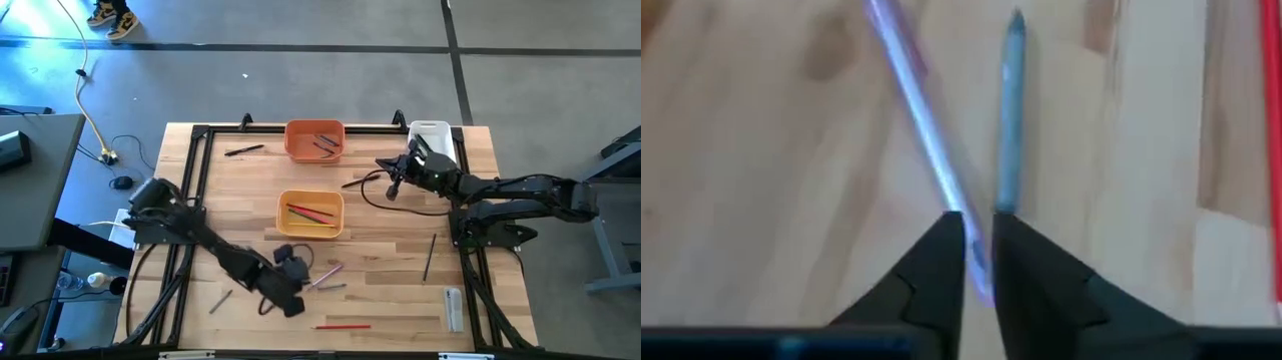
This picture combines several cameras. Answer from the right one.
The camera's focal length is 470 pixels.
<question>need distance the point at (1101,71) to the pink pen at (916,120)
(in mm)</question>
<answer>Approximately 83 millimetres</answer>
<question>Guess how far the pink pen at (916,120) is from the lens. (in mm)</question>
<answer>Approximately 175 millimetres</answer>
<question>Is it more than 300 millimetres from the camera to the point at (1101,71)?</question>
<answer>No</answer>
